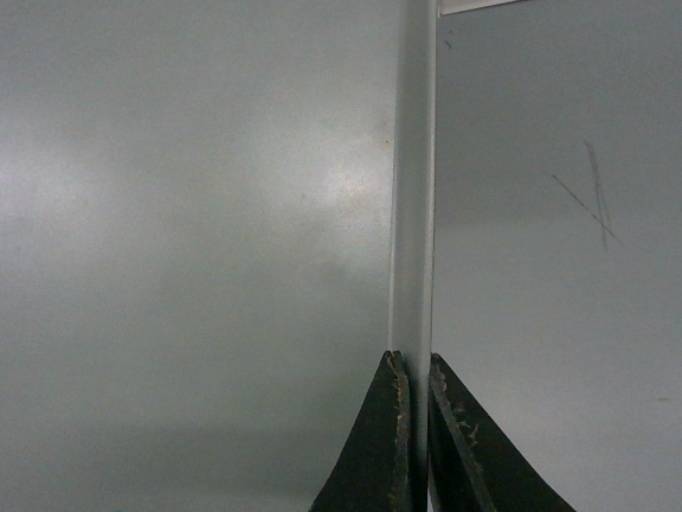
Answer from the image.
**How distant is pixel (444, 450) from the silver tray seen at (191, 206)? [millimeters] Digits only.**
85

**Camera distance of pixel (39, 18)? [millimeters] Digits only.**
147

**How far is the silver tray seen at (191, 206) from me, looking through this camera? [millimeters] Digits only.**
124

**Which of pixel (444, 450) and pixel (243, 277) is at the front, depth-wise?**
pixel (444, 450)

**Pixel (187, 330) is it farther from camera than pixel (409, 324)? Answer yes or no.**
Yes.

**How much distance lies between pixel (243, 277) and pixel (39, 18), point to point? [millimeters] Digits only.**
105

**Has pixel (425, 107) got more than 200 millimetres of space between it and the camera? Answer yes or no.**
No.

**Distance of pixel (122, 162) from the lens? [millimeters] Digits only.**
130

